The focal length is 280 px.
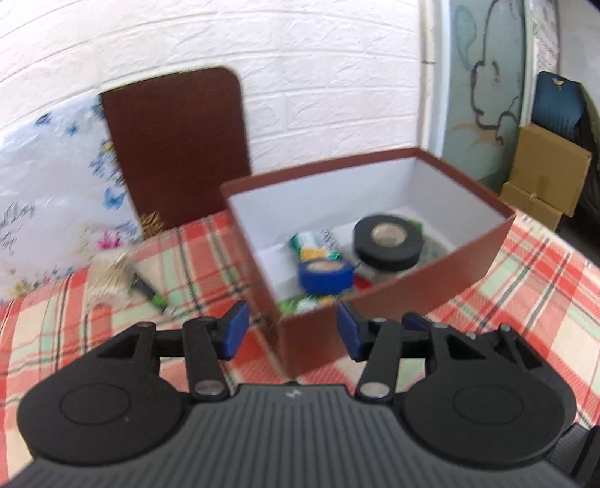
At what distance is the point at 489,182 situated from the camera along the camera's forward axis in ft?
3.325

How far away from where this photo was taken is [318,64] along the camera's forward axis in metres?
0.432

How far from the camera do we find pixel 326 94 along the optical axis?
1.554ft

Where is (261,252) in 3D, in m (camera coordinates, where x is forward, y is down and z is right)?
(0.356, 0.012, -0.039)

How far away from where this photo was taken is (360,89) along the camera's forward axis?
505mm

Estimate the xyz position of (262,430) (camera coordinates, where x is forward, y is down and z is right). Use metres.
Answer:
(0.046, 0.037, -0.006)

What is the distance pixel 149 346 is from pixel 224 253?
0.290 metres

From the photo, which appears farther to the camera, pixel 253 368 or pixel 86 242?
pixel 86 242

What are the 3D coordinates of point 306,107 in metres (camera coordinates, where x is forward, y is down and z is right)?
(0.469, -0.248, 0.025)

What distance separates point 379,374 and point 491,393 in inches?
1.23

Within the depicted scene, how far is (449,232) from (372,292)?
238 millimetres

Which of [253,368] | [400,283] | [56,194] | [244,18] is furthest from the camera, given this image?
[244,18]

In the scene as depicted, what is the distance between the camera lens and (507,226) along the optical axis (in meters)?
0.230

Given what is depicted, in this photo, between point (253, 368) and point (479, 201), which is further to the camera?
point (479, 201)

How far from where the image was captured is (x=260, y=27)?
349mm

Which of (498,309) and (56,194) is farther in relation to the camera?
(56,194)

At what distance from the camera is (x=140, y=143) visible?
33.9cm

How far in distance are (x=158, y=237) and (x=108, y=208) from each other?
94mm

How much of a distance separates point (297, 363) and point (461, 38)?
0.891 meters

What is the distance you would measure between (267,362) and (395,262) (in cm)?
15.1

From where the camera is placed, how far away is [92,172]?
1.037 ft

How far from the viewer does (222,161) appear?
0.420 m

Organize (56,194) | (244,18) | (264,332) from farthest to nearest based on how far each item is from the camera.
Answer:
(244,18) → (56,194) → (264,332)
